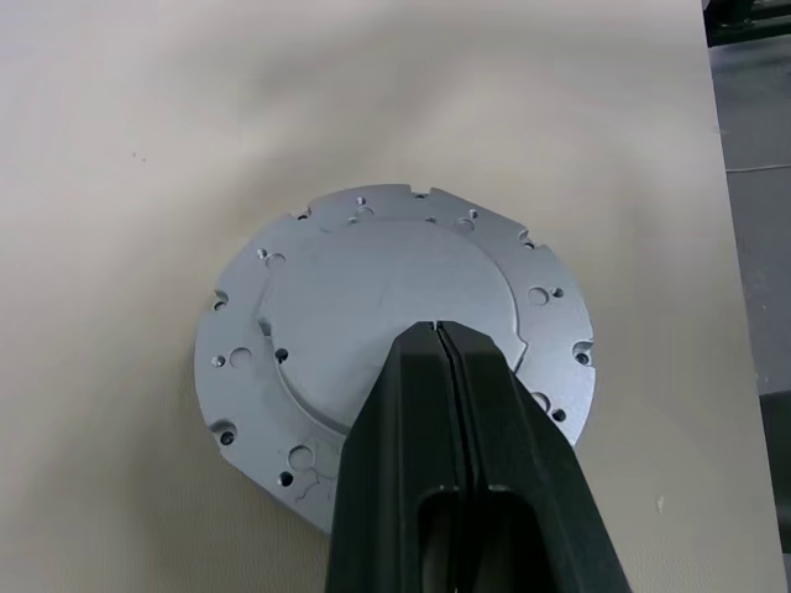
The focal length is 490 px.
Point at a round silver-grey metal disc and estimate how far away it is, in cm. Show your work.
Position in the image: (319, 293)
Edges: (202, 407), (570, 277)
Apparent span = √((570 - 202)² + (407 - 277)²) = 390 px
Real span ≈ 8.7 cm
Depth = focal length × real span / apparent span = 490 × 8.7 / 390 = 10.9 cm
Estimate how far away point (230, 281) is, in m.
0.115
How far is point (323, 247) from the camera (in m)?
0.117
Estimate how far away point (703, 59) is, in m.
0.207
